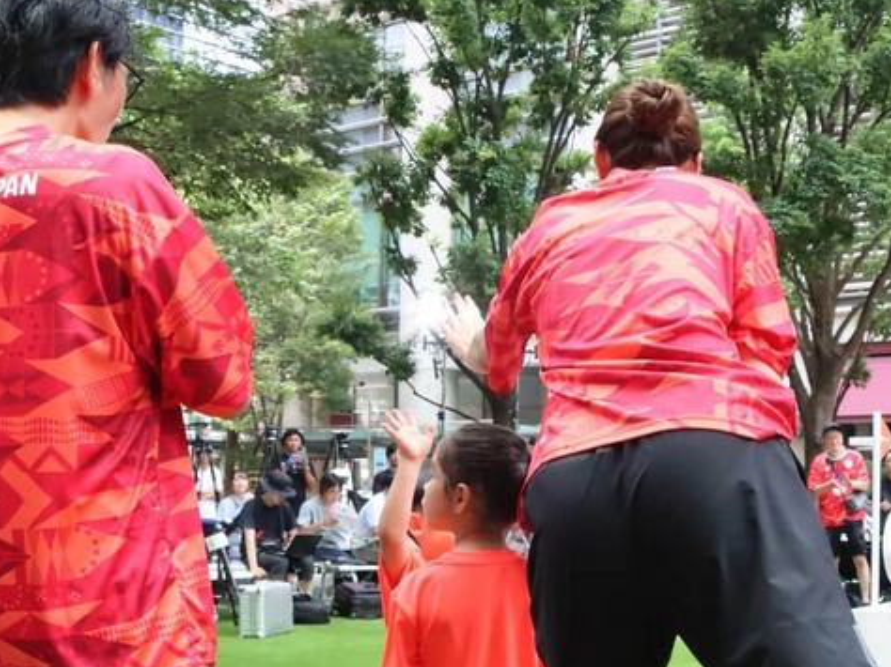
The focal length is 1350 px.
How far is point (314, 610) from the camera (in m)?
12.062
